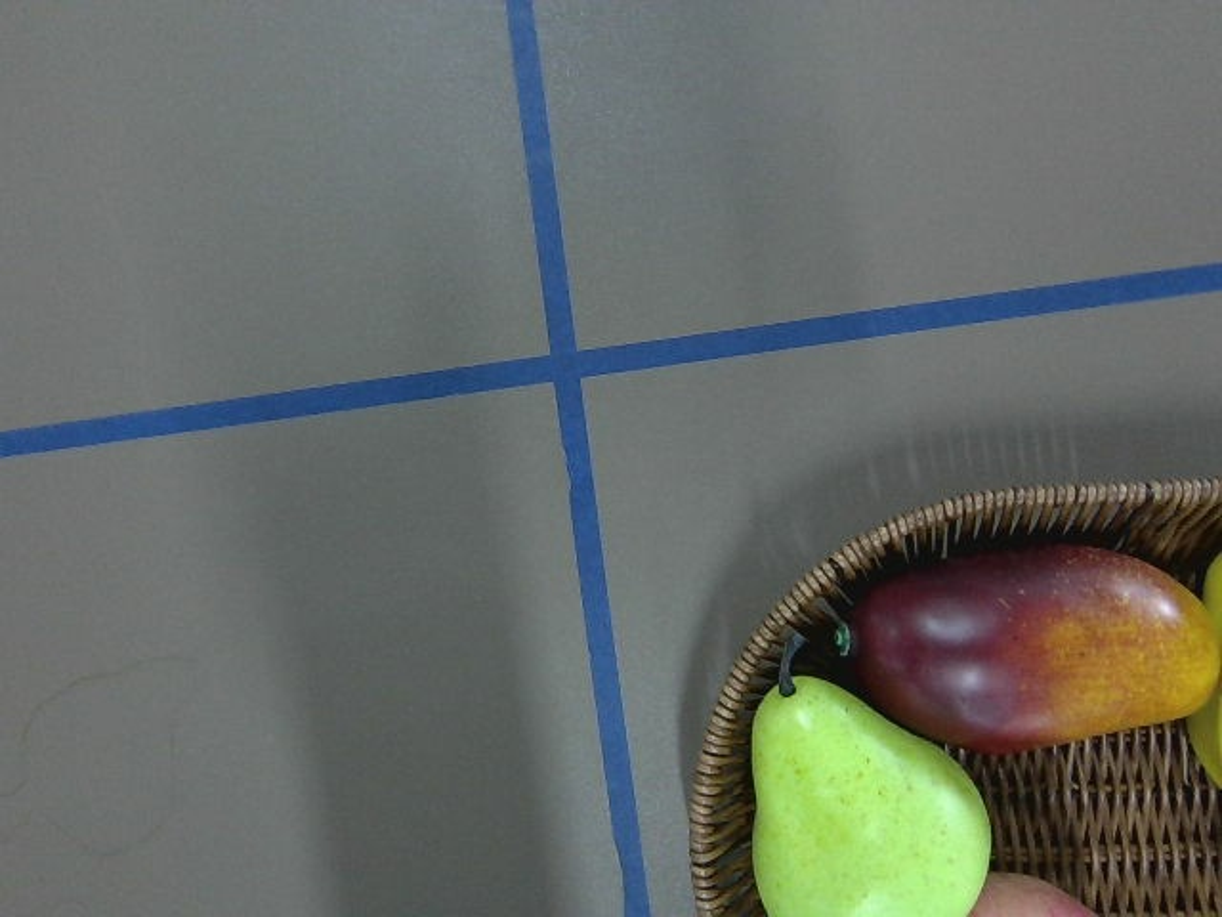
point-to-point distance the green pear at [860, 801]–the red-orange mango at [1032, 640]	7 centimetres
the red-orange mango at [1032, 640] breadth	6 centimetres
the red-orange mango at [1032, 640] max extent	11 centimetres
